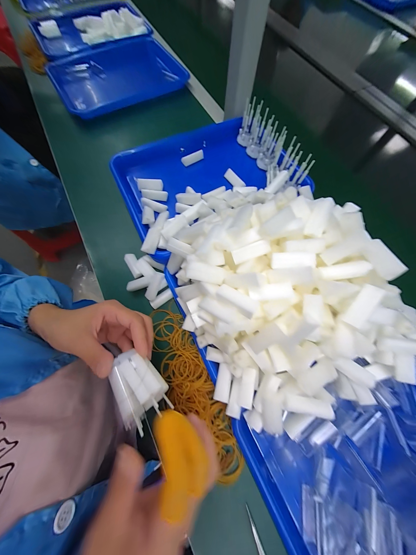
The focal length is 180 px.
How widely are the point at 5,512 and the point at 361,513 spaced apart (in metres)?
0.373

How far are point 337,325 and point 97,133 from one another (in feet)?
2.693

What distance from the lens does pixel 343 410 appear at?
0.247m

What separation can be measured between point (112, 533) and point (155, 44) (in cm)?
102.2

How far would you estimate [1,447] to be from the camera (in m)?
0.164

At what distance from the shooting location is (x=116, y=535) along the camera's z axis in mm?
131

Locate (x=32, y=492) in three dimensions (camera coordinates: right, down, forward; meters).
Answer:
(-0.160, 0.197, 0.169)

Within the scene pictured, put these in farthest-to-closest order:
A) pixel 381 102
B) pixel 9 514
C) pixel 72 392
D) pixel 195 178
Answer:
pixel 381 102 → pixel 195 178 → pixel 72 392 → pixel 9 514

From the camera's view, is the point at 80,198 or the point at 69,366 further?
the point at 80,198

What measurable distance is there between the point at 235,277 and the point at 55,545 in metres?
0.306

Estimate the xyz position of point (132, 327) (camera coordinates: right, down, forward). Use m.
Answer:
(-0.086, 0.057, 0.209)

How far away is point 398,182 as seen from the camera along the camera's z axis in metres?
1.142

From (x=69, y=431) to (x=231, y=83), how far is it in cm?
66.0

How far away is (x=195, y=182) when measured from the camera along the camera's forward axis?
43.5cm

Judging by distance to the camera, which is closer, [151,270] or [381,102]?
[151,270]

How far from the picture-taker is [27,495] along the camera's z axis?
166 mm

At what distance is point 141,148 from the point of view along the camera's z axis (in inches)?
14.54

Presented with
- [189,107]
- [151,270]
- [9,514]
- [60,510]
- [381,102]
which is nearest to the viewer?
[9,514]

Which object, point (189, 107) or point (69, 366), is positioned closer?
point (69, 366)

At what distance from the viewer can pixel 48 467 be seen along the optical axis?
183 millimetres

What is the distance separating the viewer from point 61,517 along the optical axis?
178 mm

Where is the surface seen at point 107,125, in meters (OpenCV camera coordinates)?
(-0.304, -0.460, 0.559)

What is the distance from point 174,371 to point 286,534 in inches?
9.23
